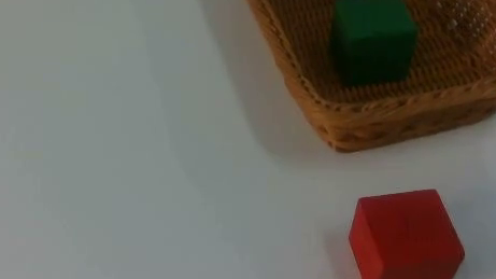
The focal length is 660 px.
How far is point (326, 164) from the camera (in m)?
0.497
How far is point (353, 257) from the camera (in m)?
0.445
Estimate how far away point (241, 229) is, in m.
0.465
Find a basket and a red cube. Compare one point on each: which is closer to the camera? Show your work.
Basket: at (282, 45), depth ≈ 49.0 cm
Red cube: at (405, 242), depth ≈ 39.6 cm
Compare the depths: 39.6 < 49.0
Closer to the camera: red cube
